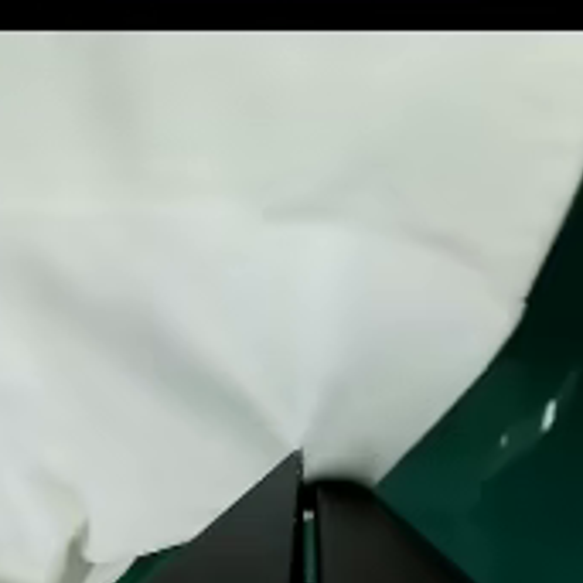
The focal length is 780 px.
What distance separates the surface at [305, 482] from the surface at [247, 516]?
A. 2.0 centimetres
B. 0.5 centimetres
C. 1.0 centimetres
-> A. 2.0 centimetres
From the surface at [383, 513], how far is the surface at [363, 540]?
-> 1.2 centimetres.
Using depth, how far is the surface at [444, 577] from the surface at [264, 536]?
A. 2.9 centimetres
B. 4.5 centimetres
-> A. 2.9 centimetres
